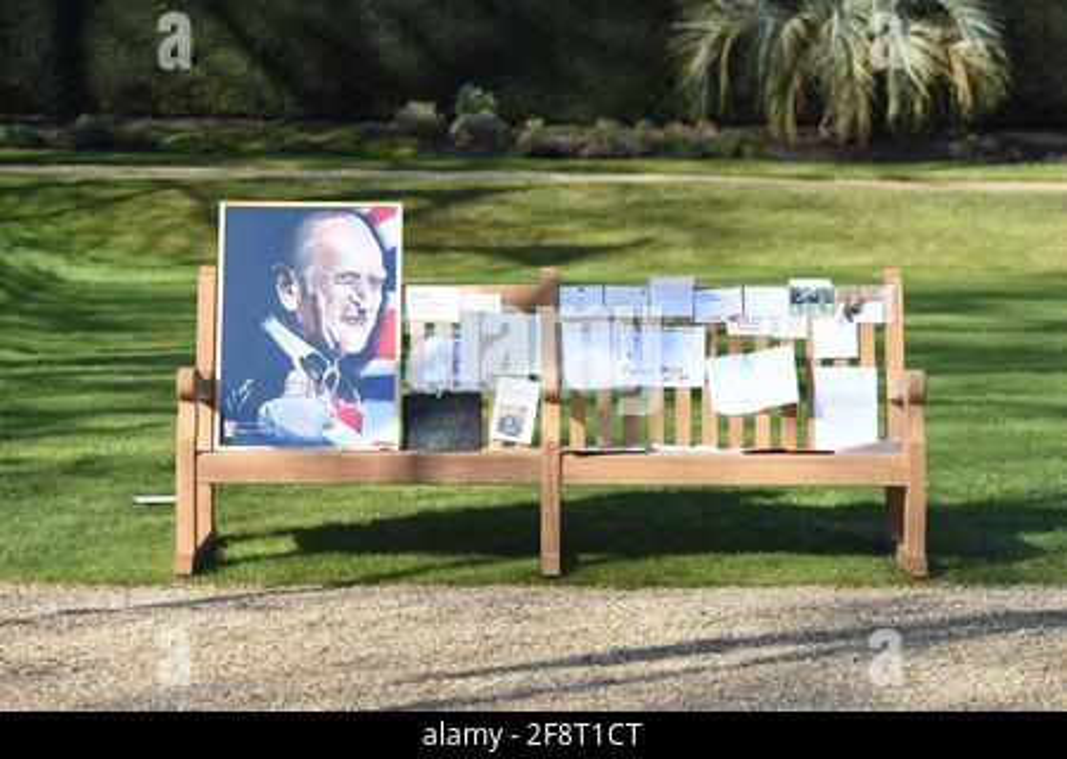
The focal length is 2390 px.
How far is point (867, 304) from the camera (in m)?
8.449
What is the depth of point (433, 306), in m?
8.375
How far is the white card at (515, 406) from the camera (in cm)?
835.2
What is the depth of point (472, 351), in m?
8.383
